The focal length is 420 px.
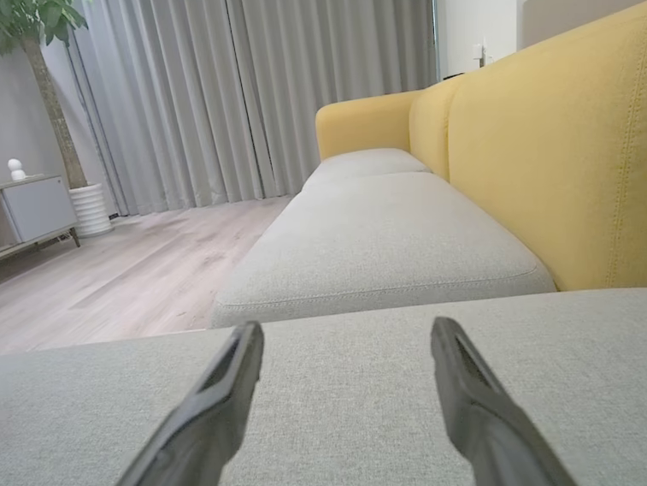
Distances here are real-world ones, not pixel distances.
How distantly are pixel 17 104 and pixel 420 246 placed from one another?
342.4cm

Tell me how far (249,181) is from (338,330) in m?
3.501

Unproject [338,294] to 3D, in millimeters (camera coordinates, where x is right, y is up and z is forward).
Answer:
(24, -79, 637)

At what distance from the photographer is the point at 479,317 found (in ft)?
1.359

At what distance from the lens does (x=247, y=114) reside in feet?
12.063

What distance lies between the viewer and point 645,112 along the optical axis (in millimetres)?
494

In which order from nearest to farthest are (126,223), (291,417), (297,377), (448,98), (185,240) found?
(291,417) → (297,377) → (448,98) → (185,240) → (126,223)

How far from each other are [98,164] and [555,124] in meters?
3.997

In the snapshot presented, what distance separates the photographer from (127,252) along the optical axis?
100.46 inches

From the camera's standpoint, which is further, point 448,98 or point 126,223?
point 126,223

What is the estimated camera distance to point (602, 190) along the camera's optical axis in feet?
1.786

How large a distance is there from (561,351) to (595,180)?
0.329 m

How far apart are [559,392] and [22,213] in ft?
9.656

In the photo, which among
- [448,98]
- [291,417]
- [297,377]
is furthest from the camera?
[448,98]

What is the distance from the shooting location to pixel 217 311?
2.218 ft

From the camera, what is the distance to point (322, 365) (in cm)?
35.0

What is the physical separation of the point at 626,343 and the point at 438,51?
3.384 m

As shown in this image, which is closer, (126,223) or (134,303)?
(134,303)

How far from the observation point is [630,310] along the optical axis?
1.284 feet

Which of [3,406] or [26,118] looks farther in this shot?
[26,118]

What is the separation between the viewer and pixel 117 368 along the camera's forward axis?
41.0 cm

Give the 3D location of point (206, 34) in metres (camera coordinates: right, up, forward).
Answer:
(-0.914, 1.622, 3.553)

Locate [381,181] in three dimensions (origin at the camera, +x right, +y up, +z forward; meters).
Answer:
(0.190, 0.196, 1.400)
